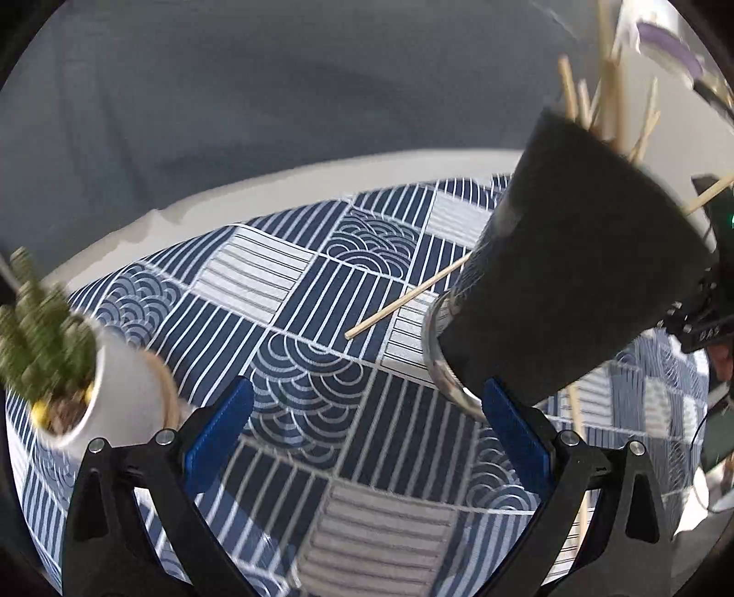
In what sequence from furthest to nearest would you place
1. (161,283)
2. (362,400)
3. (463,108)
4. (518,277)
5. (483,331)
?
(463,108)
(161,283)
(362,400)
(483,331)
(518,277)

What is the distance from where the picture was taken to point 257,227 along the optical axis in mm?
233

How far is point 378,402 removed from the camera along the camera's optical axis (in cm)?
16.4

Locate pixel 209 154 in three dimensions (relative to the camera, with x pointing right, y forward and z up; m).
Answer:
(-0.155, 0.223, 0.143)

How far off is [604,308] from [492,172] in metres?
0.385

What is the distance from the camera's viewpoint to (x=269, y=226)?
0.775ft

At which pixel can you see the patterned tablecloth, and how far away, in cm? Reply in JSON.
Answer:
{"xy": [321, 322], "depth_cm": 19.1}

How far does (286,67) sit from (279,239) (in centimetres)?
17.0

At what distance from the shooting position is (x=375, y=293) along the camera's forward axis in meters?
0.212

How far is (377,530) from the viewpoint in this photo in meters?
0.117

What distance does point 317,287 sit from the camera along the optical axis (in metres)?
0.207

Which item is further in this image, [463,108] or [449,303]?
[463,108]

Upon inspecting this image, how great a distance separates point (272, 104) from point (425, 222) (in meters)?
0.197

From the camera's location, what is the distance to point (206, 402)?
14.4cm

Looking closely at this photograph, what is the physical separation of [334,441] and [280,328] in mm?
82

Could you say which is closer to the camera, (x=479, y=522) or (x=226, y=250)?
(x=479, y=522)

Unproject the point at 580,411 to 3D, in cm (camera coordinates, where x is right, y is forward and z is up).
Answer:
(17.9, 17.1, -9.4)

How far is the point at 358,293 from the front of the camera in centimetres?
21.1
